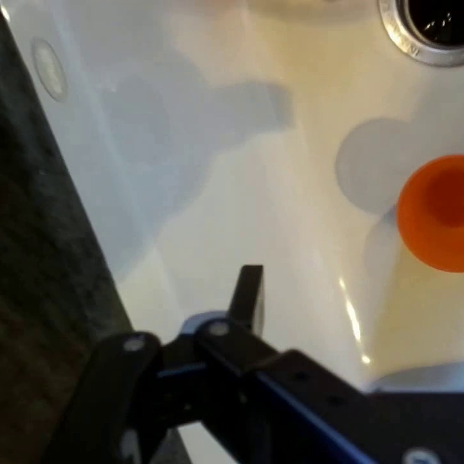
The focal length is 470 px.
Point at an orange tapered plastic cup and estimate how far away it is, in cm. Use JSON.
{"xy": [459, 202], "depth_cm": 34.9}
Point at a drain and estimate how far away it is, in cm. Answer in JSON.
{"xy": [447, 33], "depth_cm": 36.6}
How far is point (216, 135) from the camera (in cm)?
34.1
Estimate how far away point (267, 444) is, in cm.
10.0
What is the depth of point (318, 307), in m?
0.42
